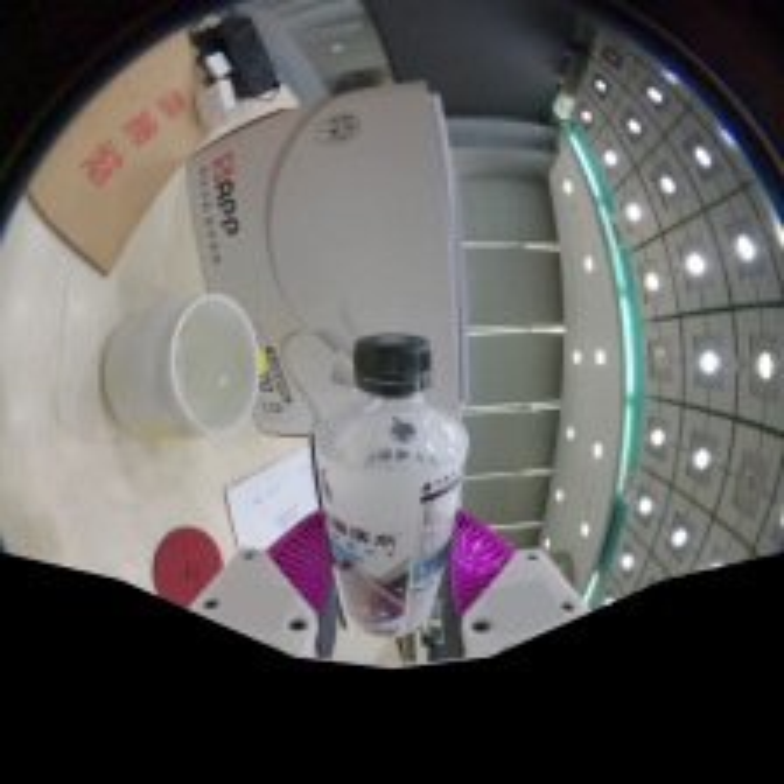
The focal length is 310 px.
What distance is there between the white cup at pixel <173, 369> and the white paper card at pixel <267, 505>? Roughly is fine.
26 cm.
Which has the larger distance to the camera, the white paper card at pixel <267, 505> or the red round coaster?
The white paper card.
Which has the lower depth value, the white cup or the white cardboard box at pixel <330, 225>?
The white cup.
